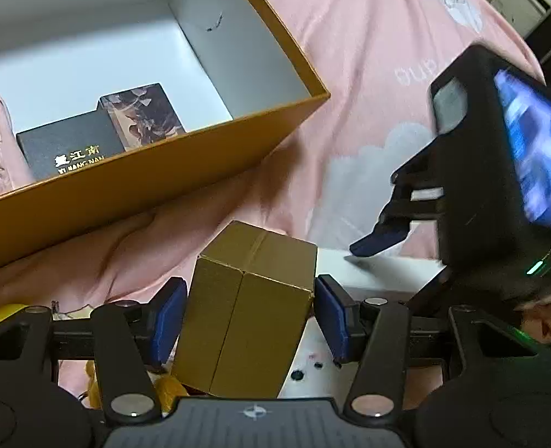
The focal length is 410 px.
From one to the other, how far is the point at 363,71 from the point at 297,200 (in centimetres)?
12.3

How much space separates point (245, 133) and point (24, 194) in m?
0.142

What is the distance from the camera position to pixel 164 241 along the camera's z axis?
28.6 centimetres

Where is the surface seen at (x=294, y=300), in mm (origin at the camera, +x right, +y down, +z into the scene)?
(6, 24, 127)

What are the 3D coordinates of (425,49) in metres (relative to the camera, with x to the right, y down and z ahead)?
(0.141, -0.157, 0.333)

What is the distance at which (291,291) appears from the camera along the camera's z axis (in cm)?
12.7

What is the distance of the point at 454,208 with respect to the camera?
0.425 feet

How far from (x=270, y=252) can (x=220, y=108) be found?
251mm

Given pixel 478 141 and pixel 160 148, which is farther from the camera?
pixel 160 148

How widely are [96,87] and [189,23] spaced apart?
119mm

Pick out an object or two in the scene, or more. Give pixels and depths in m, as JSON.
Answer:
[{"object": "gold cardboard box", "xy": [253, 283], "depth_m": 0.128}, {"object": "small patterned box", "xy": [143, 115], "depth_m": 0.300}, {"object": "black box", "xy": [69, 151], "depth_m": 0.251}, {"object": "open orange box", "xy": [88, 206], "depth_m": 0.221}]

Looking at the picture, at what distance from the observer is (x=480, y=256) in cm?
11.5

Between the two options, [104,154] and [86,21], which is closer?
[104,154]

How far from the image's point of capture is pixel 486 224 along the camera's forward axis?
11.4 cm

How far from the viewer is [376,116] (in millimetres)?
313

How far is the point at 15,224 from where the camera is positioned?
0.602 feet

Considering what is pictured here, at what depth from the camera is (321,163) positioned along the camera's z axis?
1.056ft

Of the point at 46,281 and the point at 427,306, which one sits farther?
the point at 46,281
